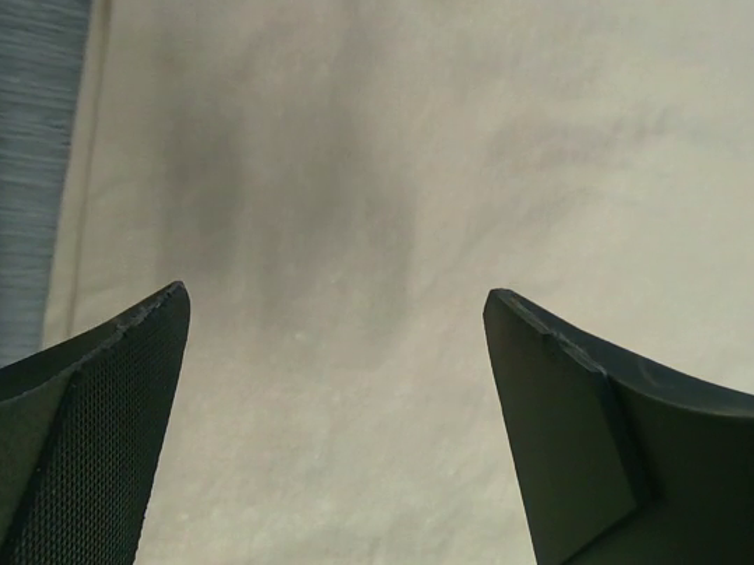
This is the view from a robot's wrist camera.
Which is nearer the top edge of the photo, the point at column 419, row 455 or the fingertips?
the fingertips
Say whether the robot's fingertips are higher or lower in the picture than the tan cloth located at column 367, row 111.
lower
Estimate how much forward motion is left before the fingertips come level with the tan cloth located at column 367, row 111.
7.6 centimetres
